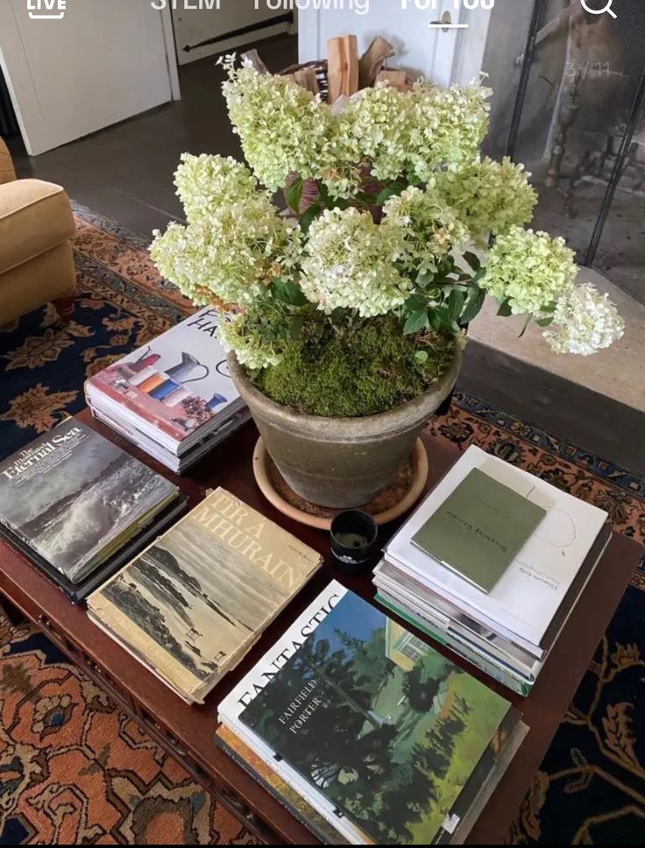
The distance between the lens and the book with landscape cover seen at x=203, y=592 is 1.35 m.
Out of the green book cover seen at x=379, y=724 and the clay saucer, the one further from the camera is the clay saucer.
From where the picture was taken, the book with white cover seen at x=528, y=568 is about 1.33 m away.
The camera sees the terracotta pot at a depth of 1.29 m.
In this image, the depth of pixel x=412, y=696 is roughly 1.25 m.
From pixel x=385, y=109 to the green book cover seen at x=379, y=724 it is 0.75 m.
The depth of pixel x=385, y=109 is 1.14 m.
